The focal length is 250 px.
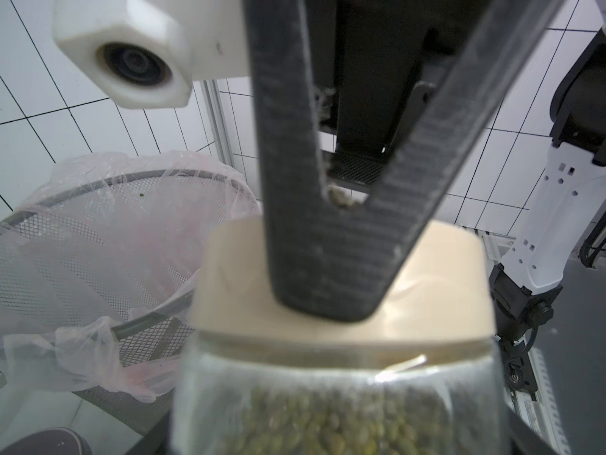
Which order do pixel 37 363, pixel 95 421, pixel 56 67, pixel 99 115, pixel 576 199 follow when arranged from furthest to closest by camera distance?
pixel 99 115 > pixel 56 67 > pixel 95 421 > pixel 576 199 > pixel 37 363

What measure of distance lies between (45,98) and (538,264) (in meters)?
0.758

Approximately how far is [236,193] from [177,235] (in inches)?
4.80

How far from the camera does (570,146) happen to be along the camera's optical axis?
0.238 m

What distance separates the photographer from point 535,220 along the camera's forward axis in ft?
0.969

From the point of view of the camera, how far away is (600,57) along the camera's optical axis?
0.693 feet

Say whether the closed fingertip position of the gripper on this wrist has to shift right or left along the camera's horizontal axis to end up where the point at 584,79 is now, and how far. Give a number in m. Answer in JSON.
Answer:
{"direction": "right", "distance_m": 0.262}

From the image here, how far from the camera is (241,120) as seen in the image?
0.753 m

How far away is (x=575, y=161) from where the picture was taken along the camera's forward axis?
0.237 meters

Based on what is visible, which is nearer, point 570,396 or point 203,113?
point 570,396

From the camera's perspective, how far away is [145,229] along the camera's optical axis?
14.07 inches

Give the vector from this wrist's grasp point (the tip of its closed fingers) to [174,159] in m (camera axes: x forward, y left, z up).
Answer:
(0.250, 0.171, 0.131)

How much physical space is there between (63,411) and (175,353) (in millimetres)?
336

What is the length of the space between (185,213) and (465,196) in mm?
623

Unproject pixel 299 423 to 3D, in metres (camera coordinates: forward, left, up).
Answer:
(0.042, 0.000, -0.030)

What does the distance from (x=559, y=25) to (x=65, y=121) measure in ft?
2.770

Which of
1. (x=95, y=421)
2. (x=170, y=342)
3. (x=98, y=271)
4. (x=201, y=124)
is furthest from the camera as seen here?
(x=201, y=124)

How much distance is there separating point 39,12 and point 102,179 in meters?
0.301

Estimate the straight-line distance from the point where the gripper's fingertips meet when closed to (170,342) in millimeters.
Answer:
158

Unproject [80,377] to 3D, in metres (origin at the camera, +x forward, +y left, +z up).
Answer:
(0.178, 0.137, -0.088)

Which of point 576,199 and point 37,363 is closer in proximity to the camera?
point 37,363

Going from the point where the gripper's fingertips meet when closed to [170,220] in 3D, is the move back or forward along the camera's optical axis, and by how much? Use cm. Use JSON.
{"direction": "forward", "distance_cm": 26.9}

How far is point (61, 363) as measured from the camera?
170 mm

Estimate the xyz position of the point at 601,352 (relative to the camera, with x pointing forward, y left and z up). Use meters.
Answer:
(0.385, -0.526, -0.207)

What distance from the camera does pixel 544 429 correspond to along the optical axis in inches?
12.64

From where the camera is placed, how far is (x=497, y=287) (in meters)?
0.377

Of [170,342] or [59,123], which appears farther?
[59,123]
